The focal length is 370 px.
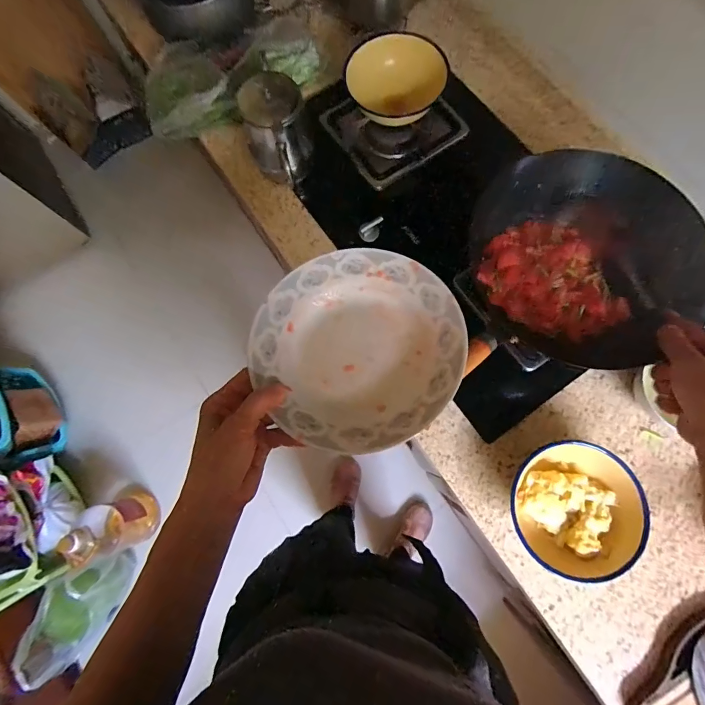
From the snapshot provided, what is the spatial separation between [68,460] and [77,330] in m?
0.51

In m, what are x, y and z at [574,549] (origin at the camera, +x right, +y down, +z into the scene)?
(0.301, 0.267, 0.506)

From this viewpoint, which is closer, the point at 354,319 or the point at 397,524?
the point at 354,319

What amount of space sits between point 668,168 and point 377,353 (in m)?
0.65

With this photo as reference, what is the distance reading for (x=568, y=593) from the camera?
1.759ft

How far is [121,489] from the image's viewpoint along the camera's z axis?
1.36 meters

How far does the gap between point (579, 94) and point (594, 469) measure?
2.081ft

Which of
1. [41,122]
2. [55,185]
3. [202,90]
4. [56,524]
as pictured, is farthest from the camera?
[55,185]

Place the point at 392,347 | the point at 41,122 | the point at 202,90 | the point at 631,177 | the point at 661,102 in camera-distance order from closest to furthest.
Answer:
the point at 392,347, the point at 631,177, the point at 661,102, the point at 202,90, the point at 41,122

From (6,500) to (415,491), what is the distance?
1.18m

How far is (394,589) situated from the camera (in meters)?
0.46

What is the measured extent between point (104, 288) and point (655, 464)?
1.83 metres

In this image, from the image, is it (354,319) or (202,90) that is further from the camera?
(202,90)

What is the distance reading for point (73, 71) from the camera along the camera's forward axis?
1.36 m

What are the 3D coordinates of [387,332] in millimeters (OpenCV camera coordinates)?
(35, -19, 370)

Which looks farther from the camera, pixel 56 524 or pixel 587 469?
pixel 56 524

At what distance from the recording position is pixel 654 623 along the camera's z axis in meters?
0.53

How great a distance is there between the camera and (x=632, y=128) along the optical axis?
24.97 inches

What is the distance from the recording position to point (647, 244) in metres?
0.52

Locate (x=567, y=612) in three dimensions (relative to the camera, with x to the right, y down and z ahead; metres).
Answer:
(0.304, 0.369, 0.530)

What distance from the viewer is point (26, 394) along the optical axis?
112.7cm

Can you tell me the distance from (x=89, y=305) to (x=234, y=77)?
4.061 ft

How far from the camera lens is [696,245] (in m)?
0.49
